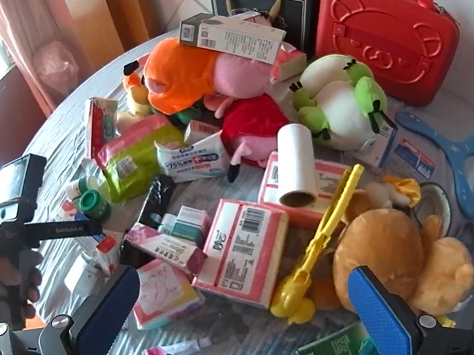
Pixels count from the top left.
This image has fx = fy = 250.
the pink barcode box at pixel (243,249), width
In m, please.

About 0.089 meters.

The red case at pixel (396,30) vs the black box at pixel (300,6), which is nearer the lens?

The red case.

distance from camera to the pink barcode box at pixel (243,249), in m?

About 0.281 meters.

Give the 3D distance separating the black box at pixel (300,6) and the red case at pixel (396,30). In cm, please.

About 21.4 centimeters.

